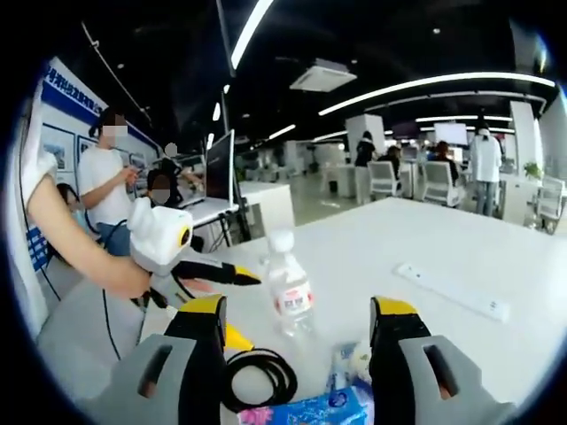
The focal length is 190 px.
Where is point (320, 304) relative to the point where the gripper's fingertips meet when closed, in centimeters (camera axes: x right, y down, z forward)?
(3.8, 11.3, 20.1)

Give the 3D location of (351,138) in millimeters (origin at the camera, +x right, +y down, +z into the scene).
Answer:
(1668, -2281, 5000)

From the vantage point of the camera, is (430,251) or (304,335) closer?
(304,335)

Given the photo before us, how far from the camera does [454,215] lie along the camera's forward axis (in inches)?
23.01

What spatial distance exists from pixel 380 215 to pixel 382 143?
494.4 cm

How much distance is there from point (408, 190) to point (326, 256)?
3.422 meters

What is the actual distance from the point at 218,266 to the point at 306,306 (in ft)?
0.447

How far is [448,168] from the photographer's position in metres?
1.680

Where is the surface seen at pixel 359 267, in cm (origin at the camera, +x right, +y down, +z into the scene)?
(15.6, 12.5, 42.2)

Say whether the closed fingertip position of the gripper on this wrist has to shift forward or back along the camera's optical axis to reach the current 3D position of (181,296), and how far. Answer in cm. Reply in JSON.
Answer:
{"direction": "forward", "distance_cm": 3.6}

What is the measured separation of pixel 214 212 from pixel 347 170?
4131mm

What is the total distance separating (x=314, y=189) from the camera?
497.9 centimetres

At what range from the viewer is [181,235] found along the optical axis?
18.0 cm

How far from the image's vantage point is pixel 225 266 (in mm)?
257

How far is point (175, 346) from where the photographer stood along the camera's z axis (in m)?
0.050

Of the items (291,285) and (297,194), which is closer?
(291,285)

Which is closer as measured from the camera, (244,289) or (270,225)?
(244,289)

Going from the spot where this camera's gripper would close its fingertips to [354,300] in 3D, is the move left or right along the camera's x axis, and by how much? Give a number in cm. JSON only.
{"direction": "right", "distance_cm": 10.4}

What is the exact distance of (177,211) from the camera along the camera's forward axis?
19.6cm

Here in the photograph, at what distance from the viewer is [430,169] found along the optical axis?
1.961 meters

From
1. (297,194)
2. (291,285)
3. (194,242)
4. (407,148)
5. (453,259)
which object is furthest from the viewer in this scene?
(297,194)

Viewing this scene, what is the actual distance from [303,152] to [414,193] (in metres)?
3.234

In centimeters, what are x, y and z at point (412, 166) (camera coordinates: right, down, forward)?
(221.7, -92.7, 293.8)

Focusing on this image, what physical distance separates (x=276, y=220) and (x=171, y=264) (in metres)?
2.037

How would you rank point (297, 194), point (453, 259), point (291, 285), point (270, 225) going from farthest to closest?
1. point (297, 194)
2. point (270, 225)
3. point (453, 259)
4. point (291, 285)

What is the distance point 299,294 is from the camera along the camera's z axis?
22.7 cm

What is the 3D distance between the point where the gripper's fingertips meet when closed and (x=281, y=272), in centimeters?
10.1
